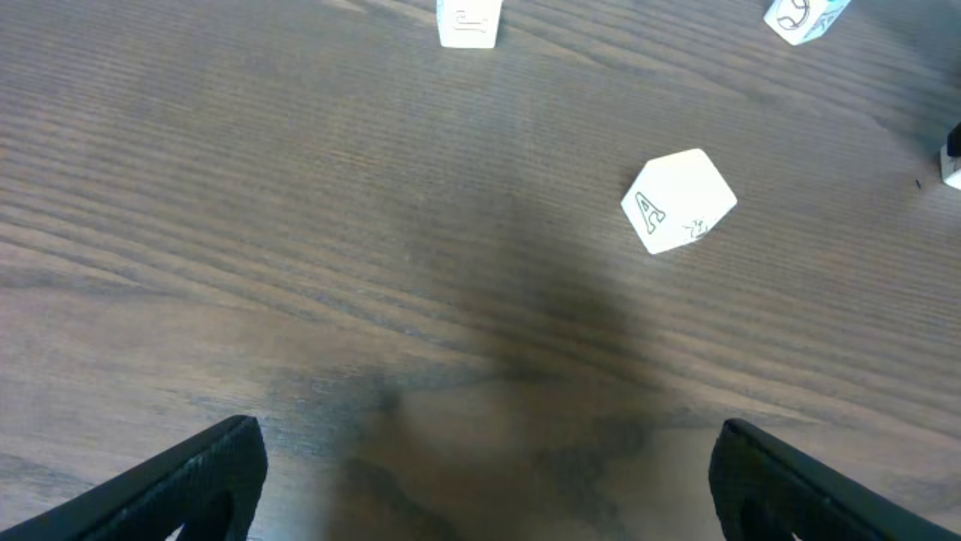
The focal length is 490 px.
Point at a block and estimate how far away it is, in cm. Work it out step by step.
Position in the image: (679, 200)
Edges: (632, 225), (718, 173)
Apparent span = √((718 − 632)² + (225 − 173)²) = 100 px
Actual span ≈ 4.1 cm
Distance = focal length × actual span / apparent span = 490 × 4.1 / 100 = 20.1 cm
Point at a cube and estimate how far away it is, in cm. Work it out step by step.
Position in the image: (472, 24)
Edges: (437, 24), (497, 24)
Apparent span = 497 − 437 = 60 px
Actual span ≈ 3.1 cm
Distance = focal length × actual span / apparent span = 490 × 3.1 / 60 = 25.3 cm
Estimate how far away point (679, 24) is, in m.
0.300
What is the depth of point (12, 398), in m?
0.158
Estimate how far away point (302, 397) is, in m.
0.170
